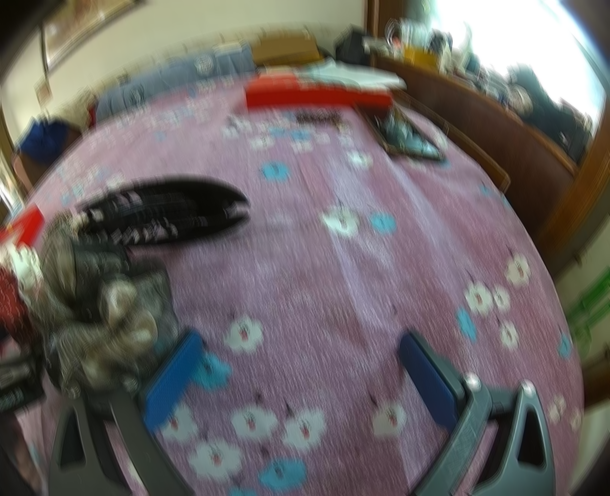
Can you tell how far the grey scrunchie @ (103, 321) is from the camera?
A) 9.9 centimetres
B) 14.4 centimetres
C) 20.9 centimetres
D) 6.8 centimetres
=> D) 6.8 centimetres
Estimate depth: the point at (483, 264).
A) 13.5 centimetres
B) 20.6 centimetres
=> A) 13.5 centimetres
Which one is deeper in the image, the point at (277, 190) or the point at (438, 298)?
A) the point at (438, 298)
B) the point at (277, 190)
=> B) the point at (277, 190)
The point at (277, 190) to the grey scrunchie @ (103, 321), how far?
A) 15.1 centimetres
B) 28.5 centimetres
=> A) 15.1 centimetres
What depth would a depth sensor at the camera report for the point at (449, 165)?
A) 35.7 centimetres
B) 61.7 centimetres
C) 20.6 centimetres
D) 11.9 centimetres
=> C) 20.6 centimetres
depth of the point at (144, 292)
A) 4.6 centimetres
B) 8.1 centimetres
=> B) 8.1 centimetres
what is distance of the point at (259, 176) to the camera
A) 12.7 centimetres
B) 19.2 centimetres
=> B) 19.2 centimetres
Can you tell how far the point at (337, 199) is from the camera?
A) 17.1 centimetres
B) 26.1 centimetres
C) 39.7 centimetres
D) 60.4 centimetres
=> A) 17.1 centimetres
